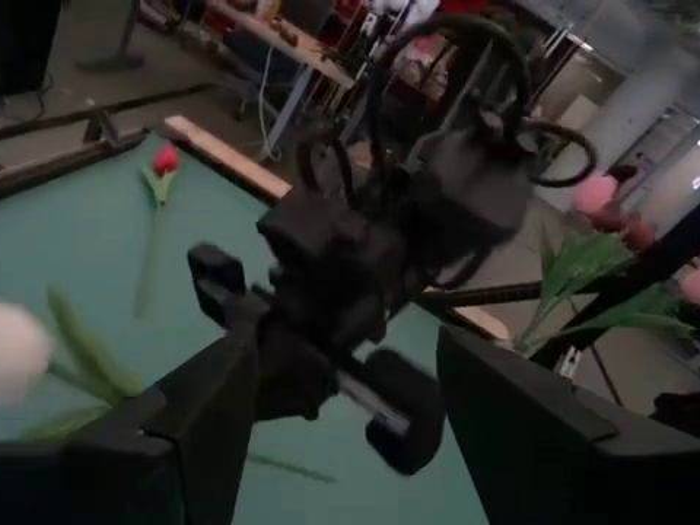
farther from camera: the spot at pixel <231, 388> or the spot at pixel <635, 391>? Tell me briefly.
Answer: Probably the spot at pixel <635, 391>.
Which of the spot at pixel <639, 410> and the spot at pixel <190, 411> is at the greater distance from the camera? Tell me briefly.
Answer: The more distant is the spot at pixel <639, 410>.
between the spot at pixel <575, 426> and the spot at pixel <85, 306> which is further from camera
Tell me briefly.
Answer: Farther: the spot at pixel <85, 306>
Looking at this photo, what's the depth of the spot at pixel <330, 288>? A rough figure will do. Tell me briefly.
Answer: I'd estimate 257 millimeters.
